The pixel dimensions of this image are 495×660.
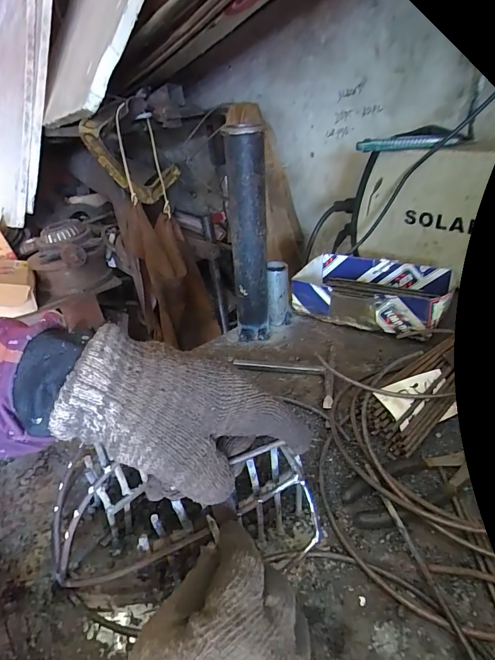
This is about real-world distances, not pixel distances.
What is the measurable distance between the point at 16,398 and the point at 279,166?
101.9 cm

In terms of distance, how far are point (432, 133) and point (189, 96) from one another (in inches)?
40.88

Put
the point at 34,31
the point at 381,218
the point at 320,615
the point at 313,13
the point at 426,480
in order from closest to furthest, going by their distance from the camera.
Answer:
the point at 320,615, the point at 426,480, the point at 381,218, the point at 313,13, the point at 34,31

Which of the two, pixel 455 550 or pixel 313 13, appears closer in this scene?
pixel 455 550

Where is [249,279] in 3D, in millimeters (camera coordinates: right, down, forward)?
(3, -73, 533)

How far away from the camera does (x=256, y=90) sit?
115.3cm

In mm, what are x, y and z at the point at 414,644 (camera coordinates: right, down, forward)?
(117, 220, 261)

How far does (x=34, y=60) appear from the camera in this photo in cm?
118.7

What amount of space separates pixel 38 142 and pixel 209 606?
1483mm

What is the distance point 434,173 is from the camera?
0.63 m

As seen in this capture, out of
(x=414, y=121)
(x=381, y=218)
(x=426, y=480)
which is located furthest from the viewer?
(x=414, y=121)

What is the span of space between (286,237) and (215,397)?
943mm

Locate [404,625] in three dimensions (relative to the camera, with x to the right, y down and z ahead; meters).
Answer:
(0.114, 0.214, 0.271)

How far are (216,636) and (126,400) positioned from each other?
12.1 centimetres

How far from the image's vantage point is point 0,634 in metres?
0.27

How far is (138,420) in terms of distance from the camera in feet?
0.66

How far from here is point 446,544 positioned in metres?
0.32

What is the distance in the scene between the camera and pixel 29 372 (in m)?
0.20

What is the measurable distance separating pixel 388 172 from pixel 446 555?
60.5 centimetres

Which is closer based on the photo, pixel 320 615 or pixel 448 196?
pixel 320 615

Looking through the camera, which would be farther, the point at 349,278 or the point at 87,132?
the point at 87,132

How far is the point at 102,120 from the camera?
3.030 feet

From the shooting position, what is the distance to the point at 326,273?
724 mm
